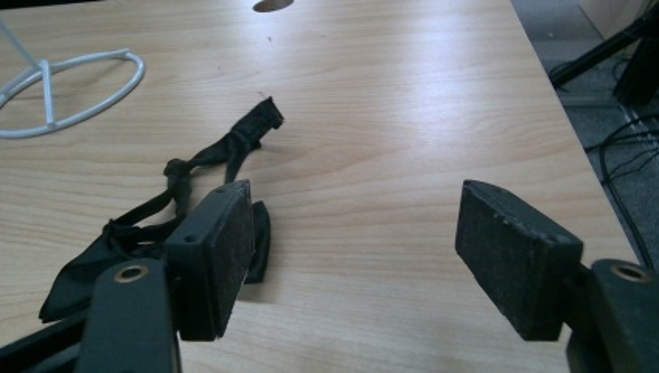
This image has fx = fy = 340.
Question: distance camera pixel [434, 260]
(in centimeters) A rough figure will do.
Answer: ~15 cm

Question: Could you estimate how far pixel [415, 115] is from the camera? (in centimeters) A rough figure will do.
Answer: ~22 cm

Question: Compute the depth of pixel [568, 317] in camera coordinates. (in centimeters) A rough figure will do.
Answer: ~7 cm

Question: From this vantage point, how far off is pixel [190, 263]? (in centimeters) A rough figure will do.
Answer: ~7 cm

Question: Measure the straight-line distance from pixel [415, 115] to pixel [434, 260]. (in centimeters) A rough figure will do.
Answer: ~10 cm

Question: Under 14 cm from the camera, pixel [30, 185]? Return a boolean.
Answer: false

